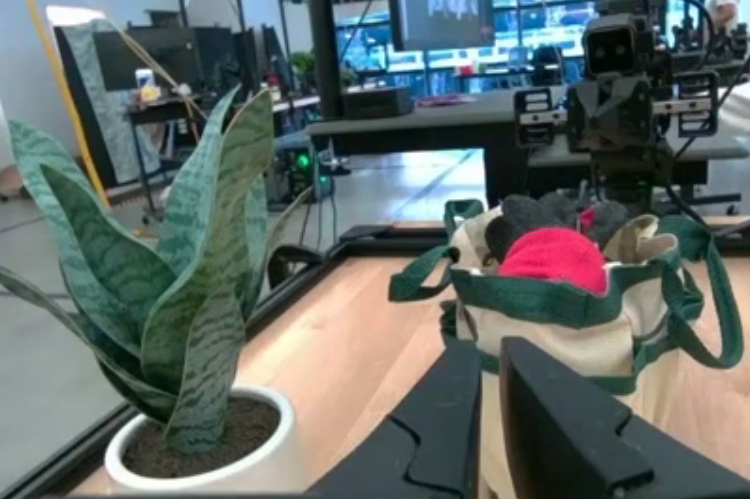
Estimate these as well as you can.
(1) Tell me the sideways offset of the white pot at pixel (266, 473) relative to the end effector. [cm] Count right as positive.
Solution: -8.8
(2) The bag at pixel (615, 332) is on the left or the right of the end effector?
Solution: right
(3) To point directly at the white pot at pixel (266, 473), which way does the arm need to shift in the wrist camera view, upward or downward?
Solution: down
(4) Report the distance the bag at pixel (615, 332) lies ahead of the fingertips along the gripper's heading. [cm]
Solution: 15.4
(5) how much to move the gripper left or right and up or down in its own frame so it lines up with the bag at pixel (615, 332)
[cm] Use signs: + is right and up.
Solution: [7.6, -7.4]
